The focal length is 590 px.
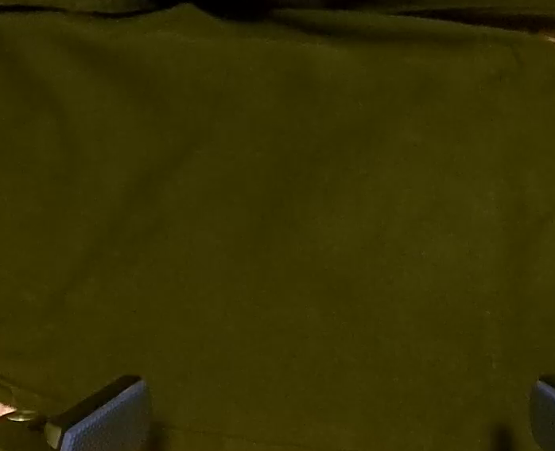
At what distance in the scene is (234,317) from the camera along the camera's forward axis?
20.6cm

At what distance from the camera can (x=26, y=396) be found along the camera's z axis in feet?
0.634

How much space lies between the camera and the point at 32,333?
207mm

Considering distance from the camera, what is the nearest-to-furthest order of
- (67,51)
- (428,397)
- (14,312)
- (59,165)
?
(428,397) → (14,312) → (59,165) → (67,51)

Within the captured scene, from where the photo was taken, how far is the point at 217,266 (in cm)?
21.9

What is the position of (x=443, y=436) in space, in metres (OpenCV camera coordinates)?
(0.051, 0.067, 0.174)

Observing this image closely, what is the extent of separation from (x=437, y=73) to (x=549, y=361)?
149 millimetres

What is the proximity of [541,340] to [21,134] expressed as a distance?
24.5cm

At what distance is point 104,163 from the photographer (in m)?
0.254

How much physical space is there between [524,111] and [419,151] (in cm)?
5.8

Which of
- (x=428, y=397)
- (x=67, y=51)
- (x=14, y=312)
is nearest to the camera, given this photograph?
(x=428, y=397)

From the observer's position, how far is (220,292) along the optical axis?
212mm

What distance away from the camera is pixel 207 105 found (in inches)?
10.66

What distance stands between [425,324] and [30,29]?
0.278m

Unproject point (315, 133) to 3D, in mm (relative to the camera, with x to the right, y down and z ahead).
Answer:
(16, -40, 254)

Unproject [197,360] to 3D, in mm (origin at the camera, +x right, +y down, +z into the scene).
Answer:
(-28, 46, 197)

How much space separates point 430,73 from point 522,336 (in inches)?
5.46

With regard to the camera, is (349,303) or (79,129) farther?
(79,129)

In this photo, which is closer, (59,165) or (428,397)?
(428,397)

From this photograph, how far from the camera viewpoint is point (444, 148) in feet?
0.796

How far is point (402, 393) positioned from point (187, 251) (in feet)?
0.314

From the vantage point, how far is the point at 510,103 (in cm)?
25.5

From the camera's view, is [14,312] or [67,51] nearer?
[14,312]
